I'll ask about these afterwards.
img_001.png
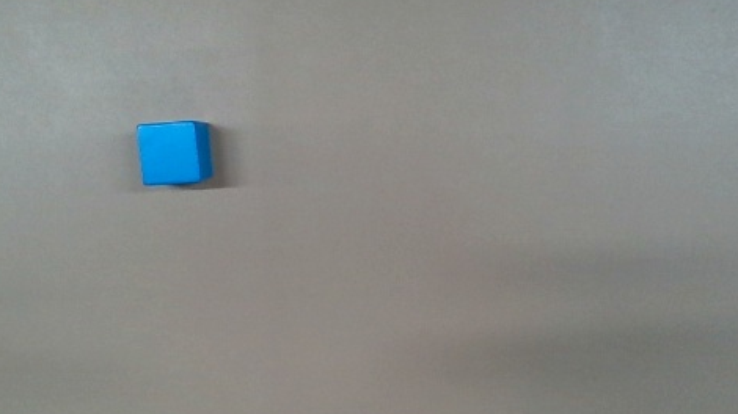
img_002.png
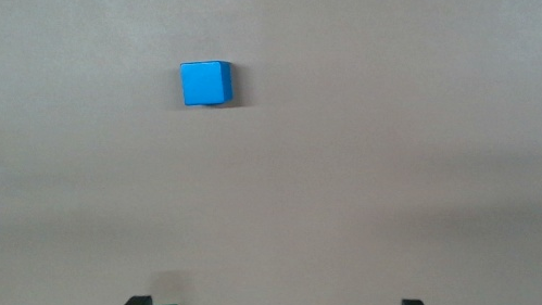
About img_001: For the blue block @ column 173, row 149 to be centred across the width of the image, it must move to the right.
